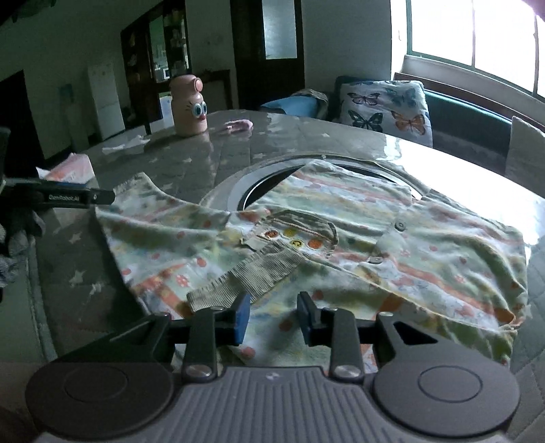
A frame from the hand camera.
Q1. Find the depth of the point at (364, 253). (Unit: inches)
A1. approx. 9.1 inches

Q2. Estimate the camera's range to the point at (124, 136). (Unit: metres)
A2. approx. 3.526 metres

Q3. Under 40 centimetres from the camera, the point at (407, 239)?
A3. yes

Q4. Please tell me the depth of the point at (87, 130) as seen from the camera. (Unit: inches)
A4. approx. 135.6 inches

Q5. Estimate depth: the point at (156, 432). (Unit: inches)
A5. approx. 1.5 inches

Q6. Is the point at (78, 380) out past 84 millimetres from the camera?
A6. no

